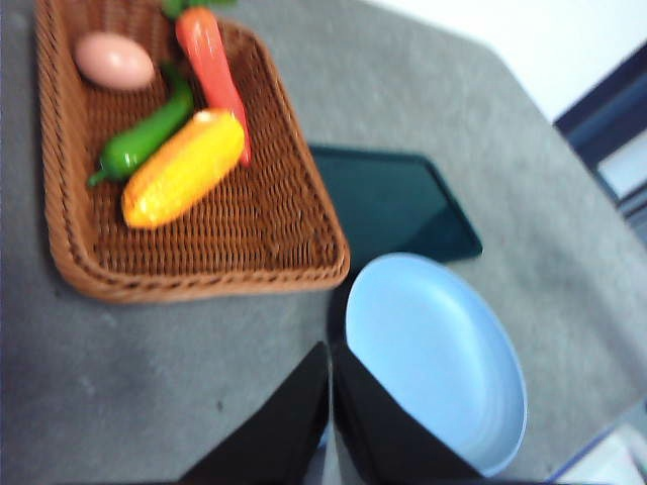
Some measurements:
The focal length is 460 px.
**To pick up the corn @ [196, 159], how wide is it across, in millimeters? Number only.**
46

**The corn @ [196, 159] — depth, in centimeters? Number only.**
33.9

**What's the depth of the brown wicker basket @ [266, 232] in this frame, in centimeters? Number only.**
39.4

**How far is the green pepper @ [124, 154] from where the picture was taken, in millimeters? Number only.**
328

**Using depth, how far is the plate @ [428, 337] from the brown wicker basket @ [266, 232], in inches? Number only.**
7.3

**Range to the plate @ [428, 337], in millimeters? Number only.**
441

